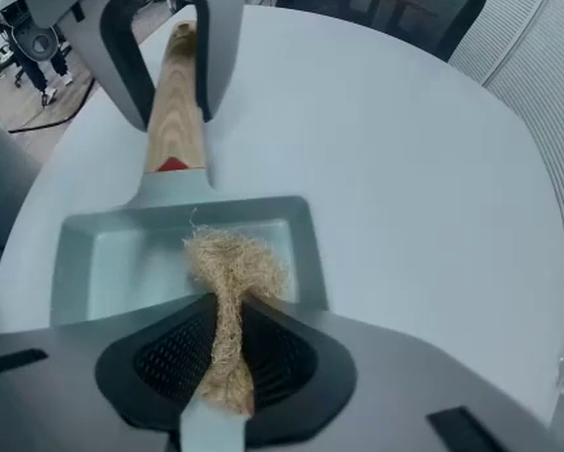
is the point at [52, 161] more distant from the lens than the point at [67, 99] No.
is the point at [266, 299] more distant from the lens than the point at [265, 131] No.
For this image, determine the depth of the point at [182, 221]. 11.7 centimeters.
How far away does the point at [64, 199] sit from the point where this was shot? 11.4 centimeters.
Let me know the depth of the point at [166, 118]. 9.9 centimeters.
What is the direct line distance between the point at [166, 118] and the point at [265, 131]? 9.0 centimeters.
